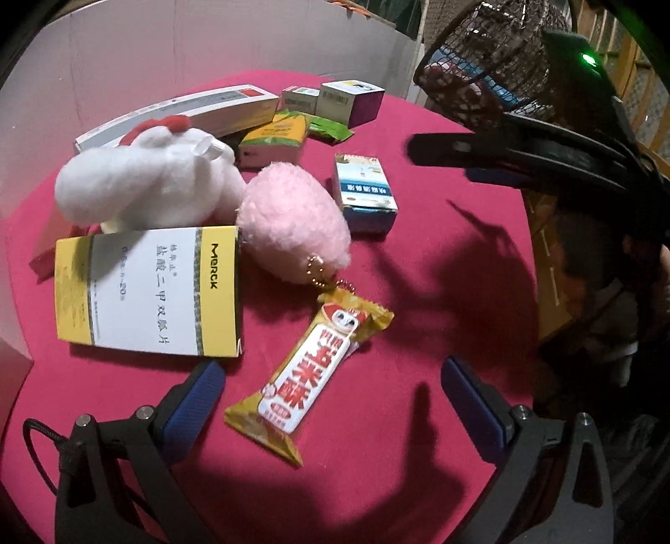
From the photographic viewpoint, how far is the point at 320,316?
0.395ft

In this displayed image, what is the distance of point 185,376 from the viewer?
0.110 metres

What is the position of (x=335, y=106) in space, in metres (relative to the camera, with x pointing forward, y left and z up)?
(0.265, -0.004, 0.216)

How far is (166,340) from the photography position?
9.7 cm

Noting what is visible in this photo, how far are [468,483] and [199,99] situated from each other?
31.9 centimetres

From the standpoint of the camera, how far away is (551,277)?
93.6 cm

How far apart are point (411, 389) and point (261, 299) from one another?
9.7 centimetres

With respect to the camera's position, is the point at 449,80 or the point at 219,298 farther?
the point at 449,80

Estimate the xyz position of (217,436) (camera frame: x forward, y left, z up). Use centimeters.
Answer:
(9.8, 5.4, -7.3)

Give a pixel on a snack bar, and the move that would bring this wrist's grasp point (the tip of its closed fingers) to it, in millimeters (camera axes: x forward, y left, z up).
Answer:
[310,373], offset (-25, 9, -4)

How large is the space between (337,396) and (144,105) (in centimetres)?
51.4

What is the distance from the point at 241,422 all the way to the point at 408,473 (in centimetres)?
8.5

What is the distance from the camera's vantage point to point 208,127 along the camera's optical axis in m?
0.152

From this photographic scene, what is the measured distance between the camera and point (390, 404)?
0.121m

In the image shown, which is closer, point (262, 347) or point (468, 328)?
point (262, 347)

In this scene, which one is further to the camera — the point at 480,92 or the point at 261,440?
the point at 480,92

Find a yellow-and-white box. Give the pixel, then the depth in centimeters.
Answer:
[151, 289], 9.8 centimeters

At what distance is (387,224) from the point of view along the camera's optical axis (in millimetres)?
174

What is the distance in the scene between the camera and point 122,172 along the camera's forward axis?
0.071 m
